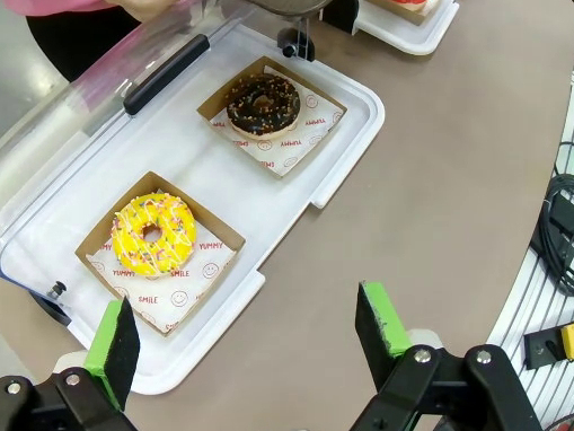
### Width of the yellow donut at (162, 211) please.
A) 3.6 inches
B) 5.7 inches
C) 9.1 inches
A

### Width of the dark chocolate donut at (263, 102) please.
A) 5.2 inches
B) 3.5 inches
B

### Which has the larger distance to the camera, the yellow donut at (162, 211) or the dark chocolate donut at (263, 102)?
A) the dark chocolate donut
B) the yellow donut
A

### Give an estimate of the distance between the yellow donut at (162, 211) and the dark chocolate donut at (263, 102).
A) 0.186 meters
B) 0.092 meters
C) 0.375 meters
A

